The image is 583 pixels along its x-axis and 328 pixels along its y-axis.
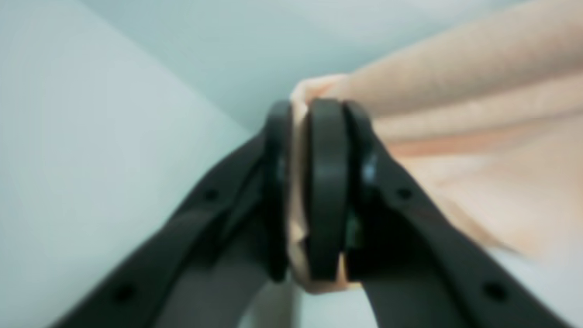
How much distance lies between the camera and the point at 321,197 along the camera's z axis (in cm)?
9.3

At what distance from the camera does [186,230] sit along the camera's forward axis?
0.246 ft

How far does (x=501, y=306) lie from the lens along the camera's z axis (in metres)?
0.06

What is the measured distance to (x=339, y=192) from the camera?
0.304 feet
